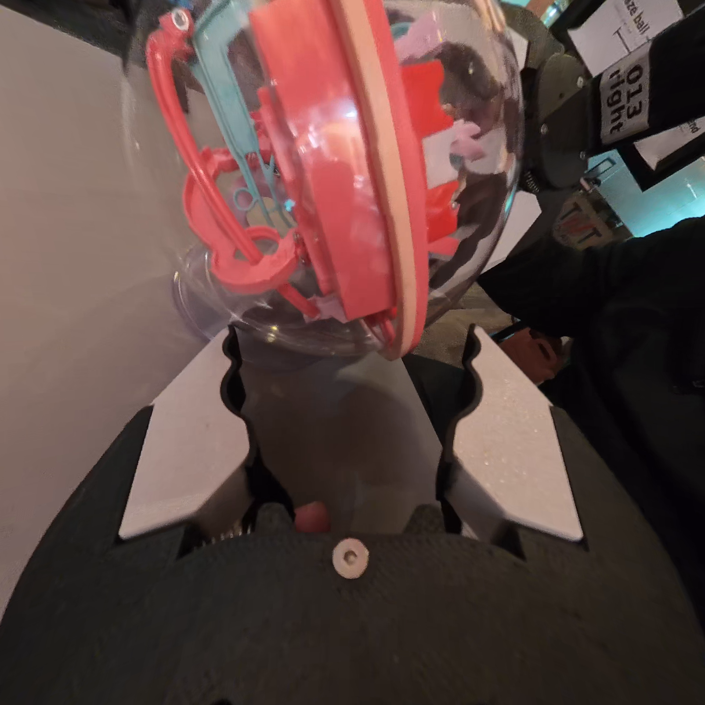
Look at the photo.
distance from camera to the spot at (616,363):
27.6 cm.
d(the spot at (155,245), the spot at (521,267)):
34.3 cm.
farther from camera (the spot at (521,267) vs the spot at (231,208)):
The spot at (521,267).
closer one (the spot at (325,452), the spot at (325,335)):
The spot at (325,335).
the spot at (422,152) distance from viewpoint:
6.9 cm.
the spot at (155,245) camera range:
17.6 cm.
